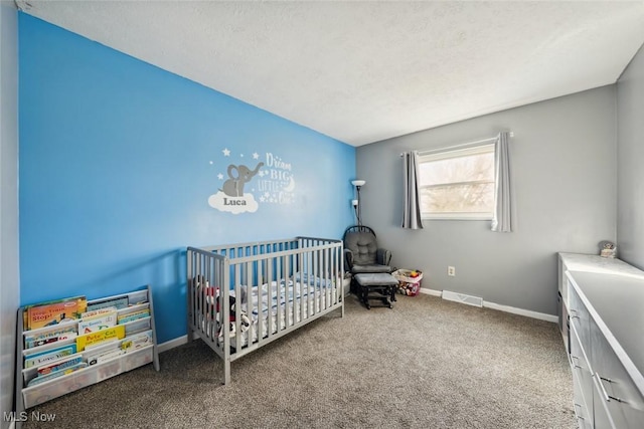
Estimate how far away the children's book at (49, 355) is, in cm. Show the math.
Endpoints: (23, 362), (76, 347)
Actual size ≈ 32.6 cm
Apparent size = √((76 − 23)² + (362 − 347)²) = 55 px
Focal length ≈ 230 px
Depth = focal length × actual size / apparent size = 230 × 32.6 / 55 = 136.3 cm
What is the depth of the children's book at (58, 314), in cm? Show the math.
Endpoints: (23, 319), (87, 306)
Actual size ≈ 40.0 cm
Apparent size = √((87 − 23)² + (319 − 306)²) = 65 px
Depth = focal length × actual size / apparent size = 230 × 40.0 / 65 = 141.5 cm
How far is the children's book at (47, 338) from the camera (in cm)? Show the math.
Endpoints: (23, 343), (76, 329)
Actual size ≈ 33.0 cm
Apparent size = √((76 − 23)² + (343 − 329)²) = 55 px
Depth = focal length × actual size / apparent size = 230 × 33.0 / 55 = 138.0 cm
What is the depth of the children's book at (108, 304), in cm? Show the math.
Endpoints: (87, 305), (128, 301)
Actual size ≈ 29.5 cm
Apparent size = √((128 − 87)² + (305 − 301)²) = 41 px
Depth = focal length × actual size / apparent size = 230 × 29.5 / 41 = 165.5 cm
